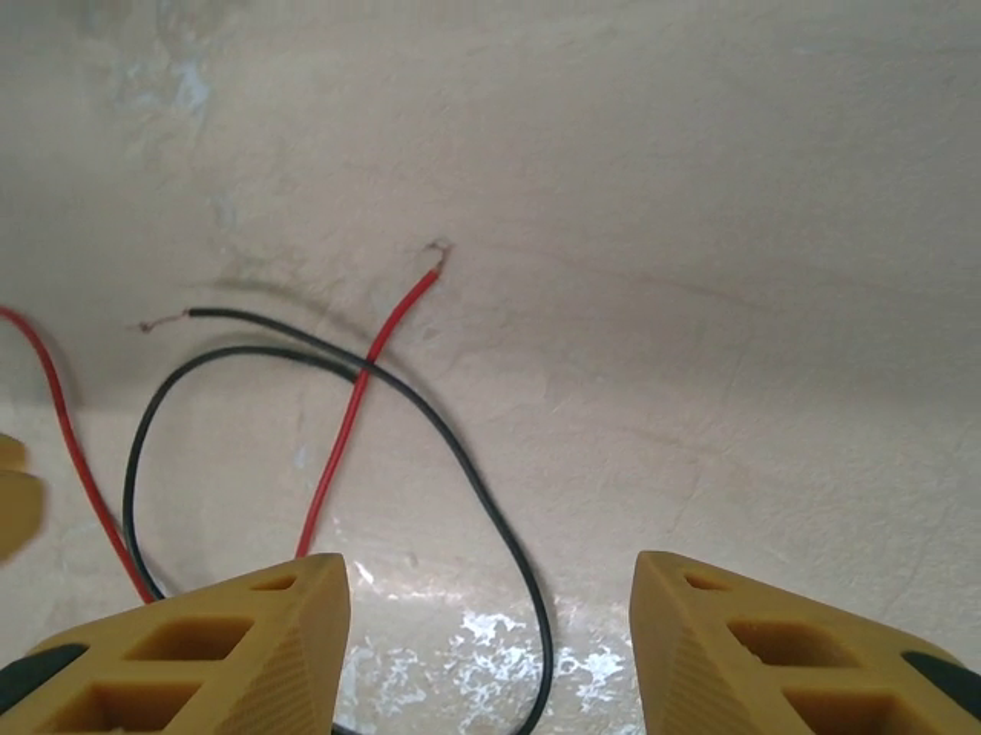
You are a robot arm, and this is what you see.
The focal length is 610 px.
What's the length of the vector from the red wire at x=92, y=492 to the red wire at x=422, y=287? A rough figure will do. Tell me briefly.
Looks like 151mm.
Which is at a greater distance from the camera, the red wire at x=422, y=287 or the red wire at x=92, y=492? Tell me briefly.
I'd go with the red wire at x=92, y=492.
